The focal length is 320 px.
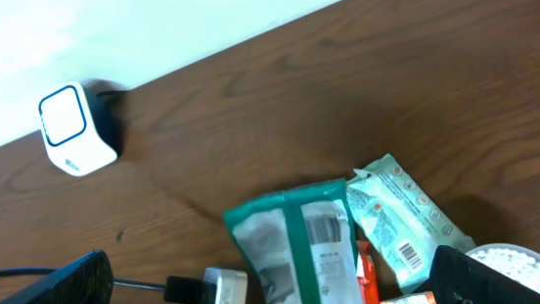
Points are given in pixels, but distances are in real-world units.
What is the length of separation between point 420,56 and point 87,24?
0.47 m

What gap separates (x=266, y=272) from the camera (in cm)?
33.7

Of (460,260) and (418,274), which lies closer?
(460,260)

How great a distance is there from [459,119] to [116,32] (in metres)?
0.49

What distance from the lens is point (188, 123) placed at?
0.50 metres

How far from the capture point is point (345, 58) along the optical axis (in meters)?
0.47

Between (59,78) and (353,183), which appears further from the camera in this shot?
(59,78)

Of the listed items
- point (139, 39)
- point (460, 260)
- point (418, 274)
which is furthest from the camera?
point (139, 39)

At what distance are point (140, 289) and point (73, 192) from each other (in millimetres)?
218

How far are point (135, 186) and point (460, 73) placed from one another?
47.5cm

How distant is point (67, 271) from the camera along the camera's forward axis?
0.08m

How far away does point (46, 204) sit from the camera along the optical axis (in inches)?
20.34

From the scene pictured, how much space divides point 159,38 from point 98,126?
0.550ft

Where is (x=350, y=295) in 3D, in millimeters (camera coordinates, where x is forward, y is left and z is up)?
(318, -82, -145)

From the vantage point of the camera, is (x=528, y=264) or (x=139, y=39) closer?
(x=528, y=264)

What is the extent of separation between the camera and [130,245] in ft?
1.43

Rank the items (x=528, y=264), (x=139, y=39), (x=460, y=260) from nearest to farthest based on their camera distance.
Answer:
(x=460, y=260), (x=528, y=264), (x=139, y=39)

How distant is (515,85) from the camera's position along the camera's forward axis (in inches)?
14.80

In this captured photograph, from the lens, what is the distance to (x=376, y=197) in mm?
338

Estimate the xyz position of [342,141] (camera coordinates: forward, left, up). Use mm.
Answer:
(410, -93, 13)

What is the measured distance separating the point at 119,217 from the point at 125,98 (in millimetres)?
226

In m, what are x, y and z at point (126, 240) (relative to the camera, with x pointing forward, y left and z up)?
(0.440, 0.202, -0.125)

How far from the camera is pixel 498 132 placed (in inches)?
14.10
